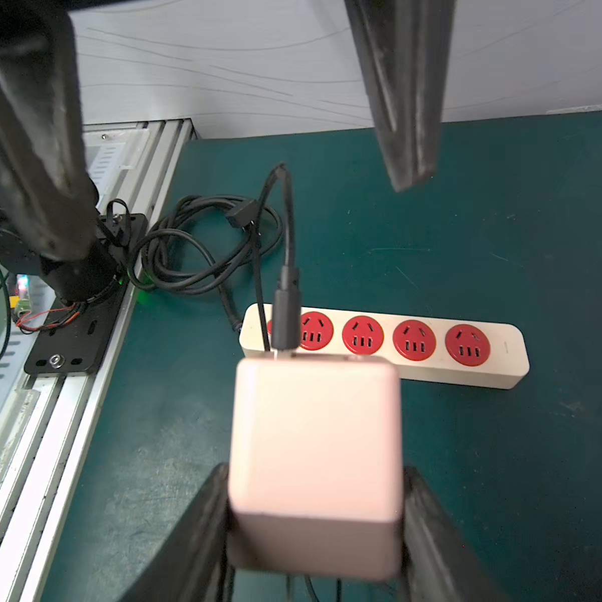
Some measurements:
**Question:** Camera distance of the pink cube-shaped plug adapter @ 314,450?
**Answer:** approx. 81 mm

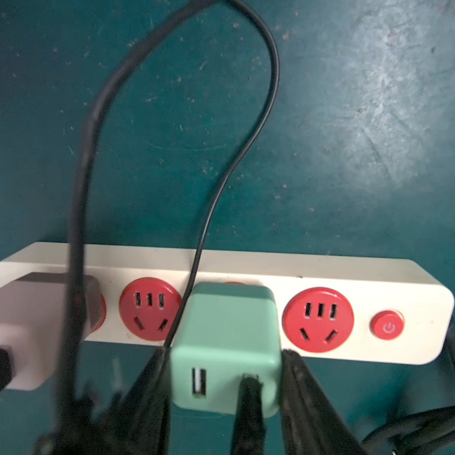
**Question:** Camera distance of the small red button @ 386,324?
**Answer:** approx. 127 mm

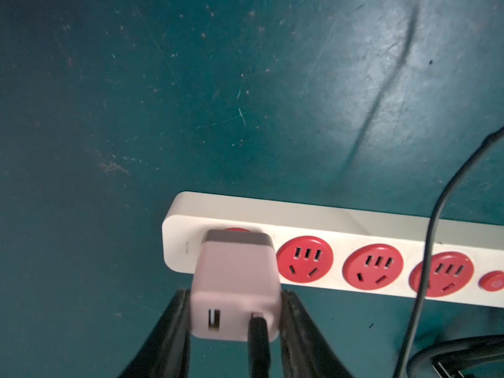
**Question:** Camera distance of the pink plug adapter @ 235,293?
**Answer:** approx. 87 mm

